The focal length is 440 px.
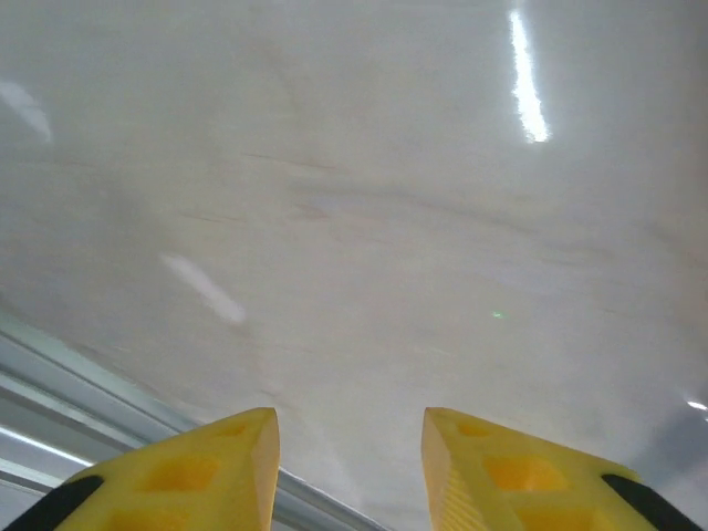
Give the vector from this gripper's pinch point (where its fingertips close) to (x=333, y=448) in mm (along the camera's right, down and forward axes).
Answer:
(-7, 39, 83)

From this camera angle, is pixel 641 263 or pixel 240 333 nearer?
pixel 240 333

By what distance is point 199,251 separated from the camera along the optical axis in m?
0.10

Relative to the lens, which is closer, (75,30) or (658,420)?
(75,30)

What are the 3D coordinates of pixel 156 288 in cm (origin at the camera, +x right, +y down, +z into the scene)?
(-4.7, 0.5, 10.7)

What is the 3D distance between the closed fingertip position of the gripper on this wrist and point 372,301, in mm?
49

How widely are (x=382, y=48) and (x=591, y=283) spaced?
0.422 feet

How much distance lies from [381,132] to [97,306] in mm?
80

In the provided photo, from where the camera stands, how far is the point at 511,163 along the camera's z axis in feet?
0.40

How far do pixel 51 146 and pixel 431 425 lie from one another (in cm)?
9.0

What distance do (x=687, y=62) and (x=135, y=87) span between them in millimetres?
143

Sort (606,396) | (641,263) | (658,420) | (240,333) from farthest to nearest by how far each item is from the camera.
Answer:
(658,420), (606,396), (641,263), (240,333)

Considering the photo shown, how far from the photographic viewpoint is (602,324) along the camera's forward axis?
7.47 inches

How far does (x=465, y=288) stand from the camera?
0.15 metres

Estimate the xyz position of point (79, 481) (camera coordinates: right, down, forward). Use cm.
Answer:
(-3.8, 3.1, 6.1)

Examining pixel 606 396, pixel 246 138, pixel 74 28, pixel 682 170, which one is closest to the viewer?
pixel 74 28

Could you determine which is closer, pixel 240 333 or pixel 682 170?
pixel 240 333

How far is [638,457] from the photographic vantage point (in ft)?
1.05

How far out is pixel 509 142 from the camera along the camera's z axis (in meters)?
0.12

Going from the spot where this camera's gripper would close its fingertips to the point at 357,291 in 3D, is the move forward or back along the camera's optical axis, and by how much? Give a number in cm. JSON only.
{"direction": "forward", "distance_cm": 3.7}

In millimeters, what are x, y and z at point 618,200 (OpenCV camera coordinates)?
(92, -22, 146)

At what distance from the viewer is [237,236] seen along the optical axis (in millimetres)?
106

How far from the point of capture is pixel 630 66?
0.12 meters

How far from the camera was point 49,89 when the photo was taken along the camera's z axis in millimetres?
77

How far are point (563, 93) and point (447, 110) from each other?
1.36 inches

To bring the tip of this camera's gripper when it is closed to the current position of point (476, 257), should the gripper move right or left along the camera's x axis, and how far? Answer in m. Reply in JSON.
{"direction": "right", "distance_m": 0.040}
